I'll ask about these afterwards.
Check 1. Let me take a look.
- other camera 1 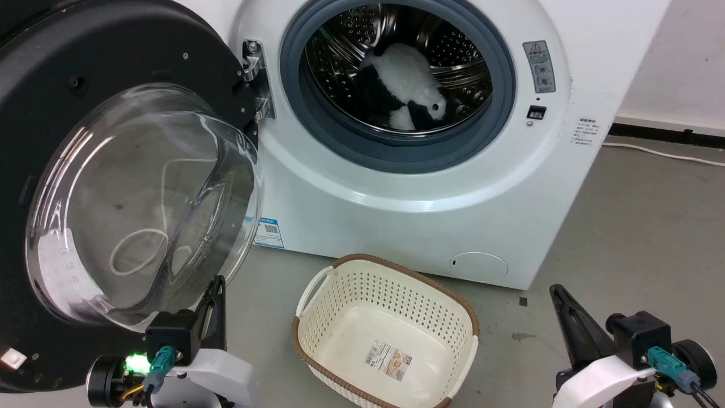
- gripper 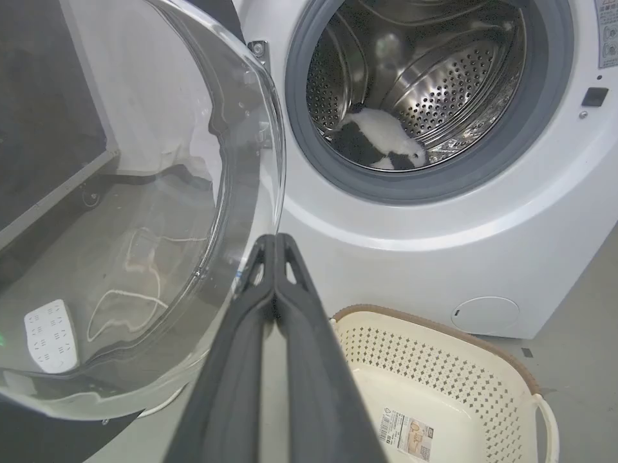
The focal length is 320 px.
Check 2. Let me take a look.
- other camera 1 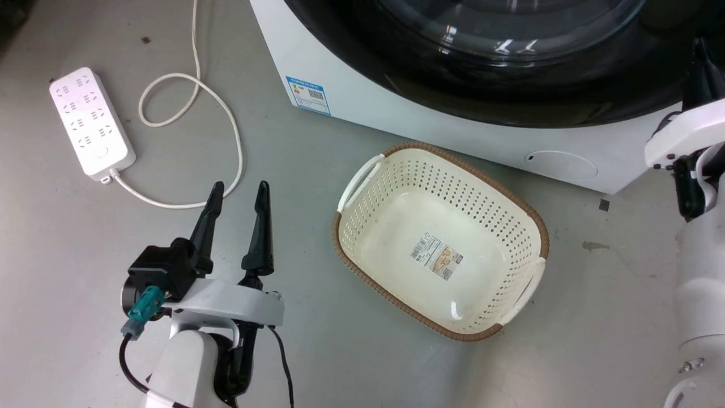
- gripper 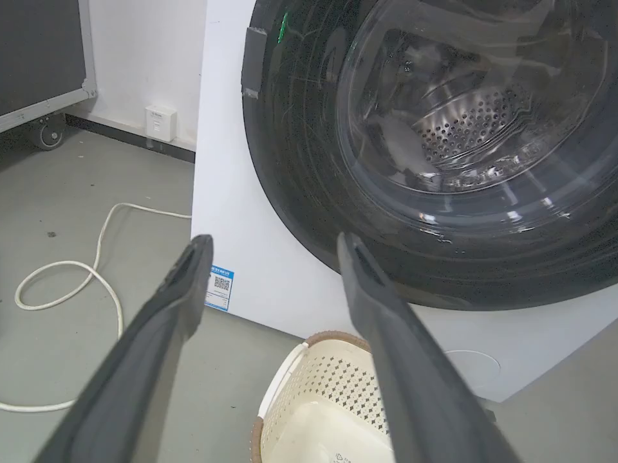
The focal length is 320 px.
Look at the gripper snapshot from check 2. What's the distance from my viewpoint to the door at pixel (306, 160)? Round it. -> 37 centimetres
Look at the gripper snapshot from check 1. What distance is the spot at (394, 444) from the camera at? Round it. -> 52 centimetres
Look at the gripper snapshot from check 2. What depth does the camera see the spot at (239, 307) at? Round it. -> 58 centimetres
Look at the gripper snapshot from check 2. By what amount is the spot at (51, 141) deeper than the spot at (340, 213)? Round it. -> 53 centimetres
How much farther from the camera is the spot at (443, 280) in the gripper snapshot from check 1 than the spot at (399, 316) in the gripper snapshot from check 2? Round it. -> 51 centimetres
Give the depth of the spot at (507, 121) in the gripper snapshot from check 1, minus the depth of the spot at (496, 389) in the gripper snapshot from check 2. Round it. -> -14 centimetres
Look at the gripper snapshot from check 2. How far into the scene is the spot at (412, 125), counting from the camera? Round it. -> 39 centimetres
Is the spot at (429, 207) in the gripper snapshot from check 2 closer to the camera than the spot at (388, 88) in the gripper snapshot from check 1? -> yes
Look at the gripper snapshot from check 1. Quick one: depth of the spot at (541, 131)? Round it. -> 42 centimetres
